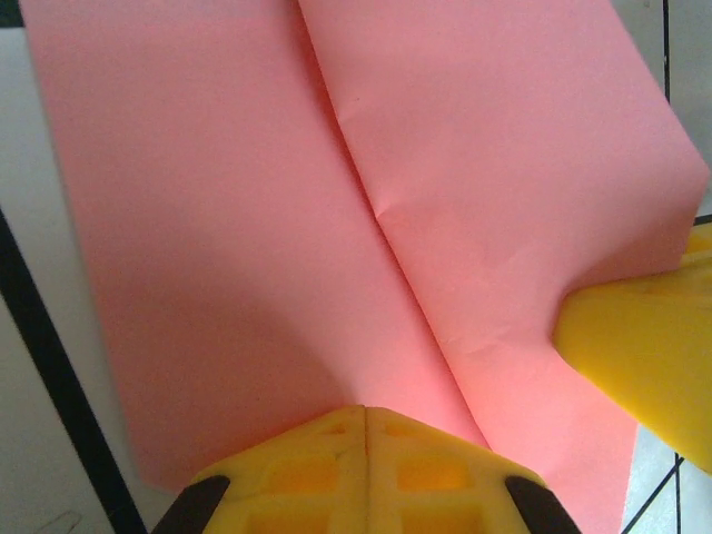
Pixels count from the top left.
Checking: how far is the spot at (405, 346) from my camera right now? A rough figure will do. 10 centimetres
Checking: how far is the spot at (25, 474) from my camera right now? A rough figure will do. 6 centimetres
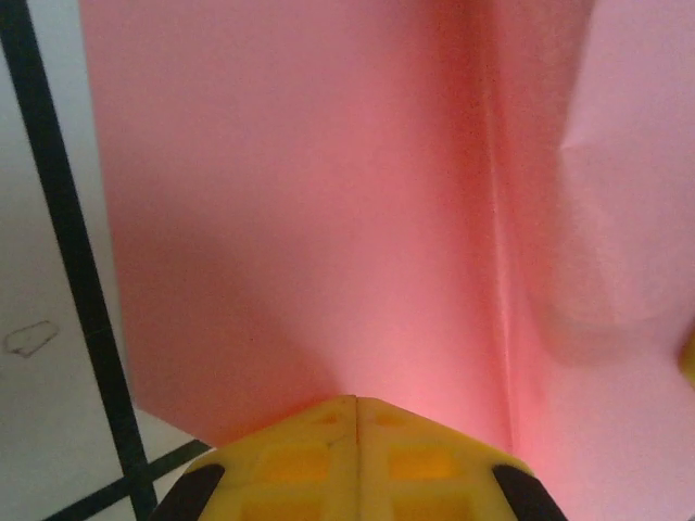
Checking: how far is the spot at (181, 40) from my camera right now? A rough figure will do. 7 centimetres
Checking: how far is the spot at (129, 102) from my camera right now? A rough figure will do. 6 centimetres
